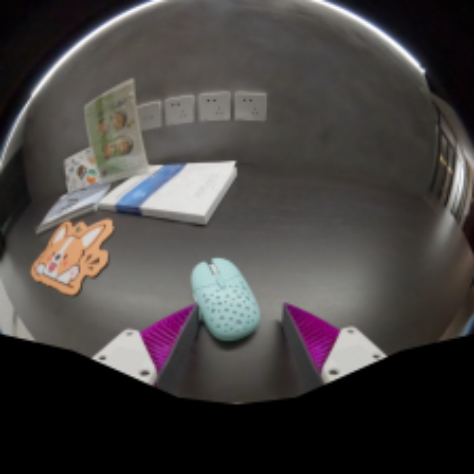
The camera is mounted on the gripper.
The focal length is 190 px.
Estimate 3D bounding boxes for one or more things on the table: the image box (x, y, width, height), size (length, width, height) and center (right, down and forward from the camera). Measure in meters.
mint green computer mouse: [190, 258, 70, 83], [0.086, 0.052, 0.045], [-0.014, 0.068, 0.181] m

